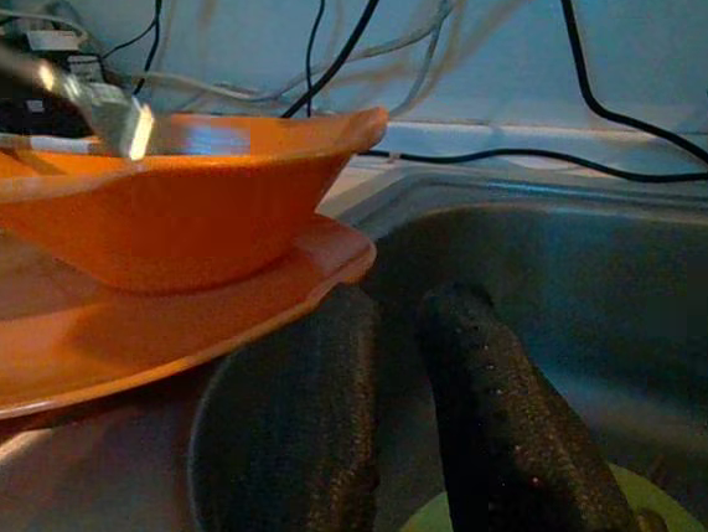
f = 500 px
Depth estimate for point (107, 238), please.
a: 4 in
b: 2 in
c: 6 in
d: 1 in
Answer: c
Point (227, 11) nearer to the lens than point (300, 381)?
a: Yes
b: No
Answer: b
Camera-to-point (696, 87) range?
a: 98 in
b: 52 in
c: 28 in
d: 15 in
Answer: d
